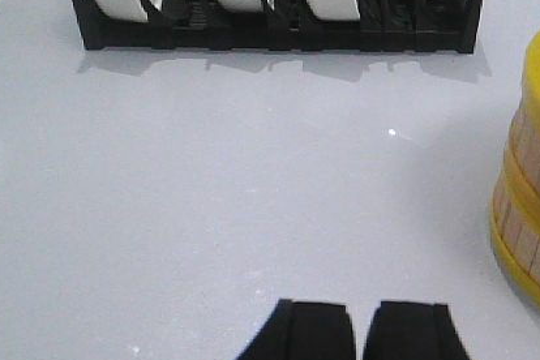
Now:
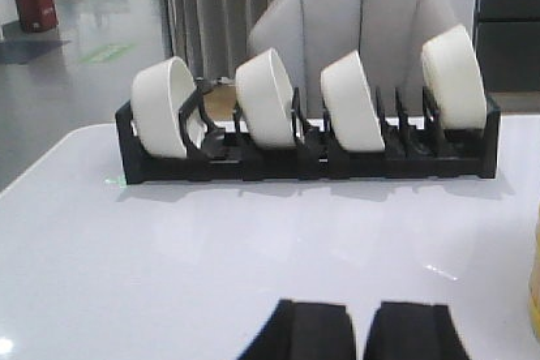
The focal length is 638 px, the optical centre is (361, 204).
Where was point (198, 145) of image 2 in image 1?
[159, 5]
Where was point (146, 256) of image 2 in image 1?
[113, 144]
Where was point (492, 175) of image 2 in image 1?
[471, 50]
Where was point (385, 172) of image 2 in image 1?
[360, 45]
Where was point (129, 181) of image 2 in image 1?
[88, 47]
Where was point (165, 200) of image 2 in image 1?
[127, 71]
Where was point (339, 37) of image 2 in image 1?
out of view
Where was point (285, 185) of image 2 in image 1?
[254, 56]
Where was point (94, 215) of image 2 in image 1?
[54, 90]
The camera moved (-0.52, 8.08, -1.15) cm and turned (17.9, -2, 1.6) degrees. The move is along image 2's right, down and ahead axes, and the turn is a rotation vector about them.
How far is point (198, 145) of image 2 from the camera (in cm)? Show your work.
In image 1: (159, 5)
Lens distortion: small
Corrected for the turn = (159, 5) rotated by (-17.9, 2, -1.6) degrees = (189, 216)
Parallax in y = 216 - 145 = 71 px
Pixels from centre = 216 - 204 = 12 px
Depth = (focal length × move down - pixels from centre × move ahead) / parallax = (638 × 8.08 - 12 × (-1.15)) / 71 = (5155.04 - (-13.8)) / 71 = 5168.84 / 71 = 72.8 cm
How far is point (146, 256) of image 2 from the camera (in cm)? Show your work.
In image 1: (113, 144)
Lens distortion: small
Corrected for the turn = (113, 144) rotated by (-17.9, 2, -1.6) degrees = (135, 352)
Parallax in y = 352 - 256 = 96 px
Pixels from centre = 352 - 204 = 148 px
Depth = (focal length × move down - pixels from centre × move ahead) / parallax = (638 × 8.08 - 148 × (-1.15)) / 96 = (5155.04 - (-170.2)) / 96 = 5325.24 / 96 = 55.5 cm
